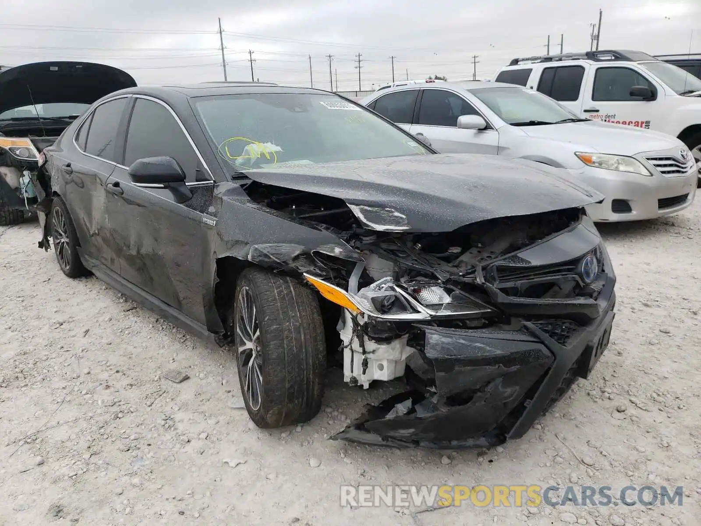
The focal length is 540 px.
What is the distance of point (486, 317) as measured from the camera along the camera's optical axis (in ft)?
7.00

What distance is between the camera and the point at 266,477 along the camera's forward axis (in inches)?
92.3

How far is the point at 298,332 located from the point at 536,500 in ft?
3.88

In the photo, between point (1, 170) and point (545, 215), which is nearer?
point (545, 215)

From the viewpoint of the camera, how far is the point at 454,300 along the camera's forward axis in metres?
2.13

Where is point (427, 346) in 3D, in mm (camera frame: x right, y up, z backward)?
(283, -305, -1979)

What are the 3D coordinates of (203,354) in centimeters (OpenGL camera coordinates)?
(-94, -58, -345)

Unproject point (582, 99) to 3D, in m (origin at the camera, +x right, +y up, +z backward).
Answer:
(3.50, 2.45, -8.14)

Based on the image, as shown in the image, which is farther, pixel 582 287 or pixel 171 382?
pixel 171 382

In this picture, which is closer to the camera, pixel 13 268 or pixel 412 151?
pixel 412 151

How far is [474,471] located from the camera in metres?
2.33

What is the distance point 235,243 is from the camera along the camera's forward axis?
101 inches

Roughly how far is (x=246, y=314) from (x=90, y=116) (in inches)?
112

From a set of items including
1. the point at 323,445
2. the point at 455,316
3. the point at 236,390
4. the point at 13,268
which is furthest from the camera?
the point at 13,268

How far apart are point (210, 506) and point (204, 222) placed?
134 cm

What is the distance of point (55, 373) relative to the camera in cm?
328

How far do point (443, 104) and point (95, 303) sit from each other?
475cm

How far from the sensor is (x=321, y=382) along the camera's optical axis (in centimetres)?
246

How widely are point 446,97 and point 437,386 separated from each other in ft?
18.3

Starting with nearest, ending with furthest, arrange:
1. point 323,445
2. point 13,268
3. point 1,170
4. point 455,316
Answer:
1. point 455,316
2. point 323,445
3. point 13,268
4. point 1,170

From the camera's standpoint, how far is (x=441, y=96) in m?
6.96

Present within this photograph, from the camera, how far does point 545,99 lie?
22.9 feet

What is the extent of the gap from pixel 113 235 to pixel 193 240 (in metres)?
1.20
